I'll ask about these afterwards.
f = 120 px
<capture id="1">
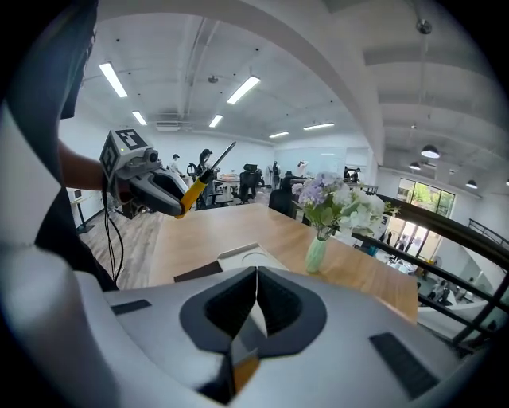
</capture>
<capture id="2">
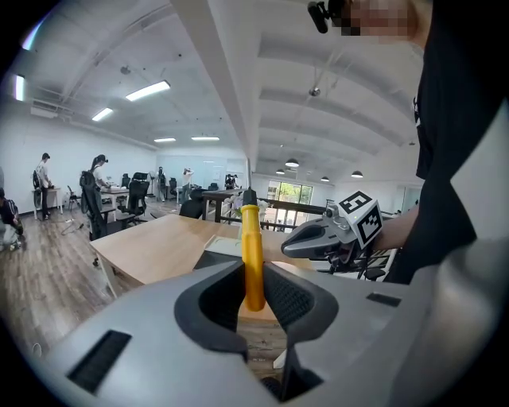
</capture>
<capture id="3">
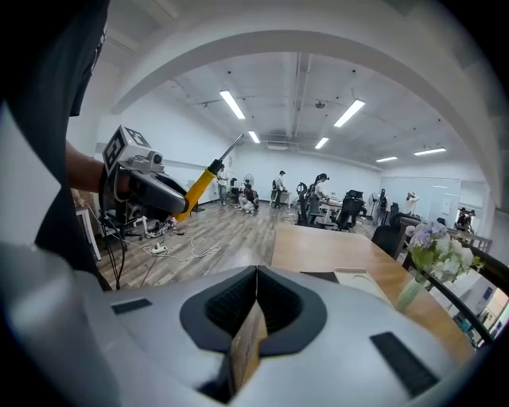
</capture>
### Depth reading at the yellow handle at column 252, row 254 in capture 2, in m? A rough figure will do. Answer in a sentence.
The range from the camera to the yellow handle at column 252, row 254 in capture 2 is 0.1 metres.

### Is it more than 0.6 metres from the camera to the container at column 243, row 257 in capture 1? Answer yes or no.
no

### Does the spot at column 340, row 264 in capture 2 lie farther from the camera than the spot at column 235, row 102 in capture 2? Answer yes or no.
no

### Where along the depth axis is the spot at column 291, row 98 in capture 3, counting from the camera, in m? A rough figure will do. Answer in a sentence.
Looking through the camera, the spot at column 291, row 98 in capture 3 is about 2.4 metres away.

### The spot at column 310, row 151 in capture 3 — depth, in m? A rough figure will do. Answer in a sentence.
Looking through the camera, the spot at column 310, row 151 in capture 3 is about 4.9 metres away.

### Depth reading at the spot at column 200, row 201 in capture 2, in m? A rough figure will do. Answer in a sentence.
The distance between the lens and the spot at column 200, row 201 in capture 2 is 1.2 metres.

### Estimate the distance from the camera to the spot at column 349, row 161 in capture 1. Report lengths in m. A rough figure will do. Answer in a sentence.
The camera's distance to the spot at column 349, row 161 in capture 1 comes out to 3.6 metres.

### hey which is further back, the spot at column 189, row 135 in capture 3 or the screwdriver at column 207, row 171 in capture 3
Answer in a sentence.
Seen from the camera, of the spot at column 189, row 135 in capture 3 and the screwdriver at column 207, row 171 in capture 3 the further one is the spot at column 189, row 135 in capture 3.

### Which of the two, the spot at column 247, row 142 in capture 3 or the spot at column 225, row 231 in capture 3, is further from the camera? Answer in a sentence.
Depth comparison of the spot at column 247, row 142 in capture 3 and the spot at column 225, row 231 in capture 3: the farther is the spot at column 247, row 142 in capture 3.

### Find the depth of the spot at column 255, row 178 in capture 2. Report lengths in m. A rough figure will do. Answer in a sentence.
Relative to the camera, the spot at column 255, row 178 in capture 2 sits at a depth of 5.8 metres.

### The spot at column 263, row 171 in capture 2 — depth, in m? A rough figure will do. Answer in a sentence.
Looking through the camera, the spot at column 263, row 171 in capture 2 is about 5.8 metres away.

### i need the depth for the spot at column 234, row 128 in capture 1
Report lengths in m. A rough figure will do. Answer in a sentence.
The spot at column 234, row 128 in capture 1 lies at roughly 4.9 metres from the camera.

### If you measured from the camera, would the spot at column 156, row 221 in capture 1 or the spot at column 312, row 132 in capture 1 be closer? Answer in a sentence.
Of the spot at column 156, row 221 in capture 1 and the spot at column 312, row 132 in capture 1, the shallower in depth is the spot at column 156, row 221 in capture 1.

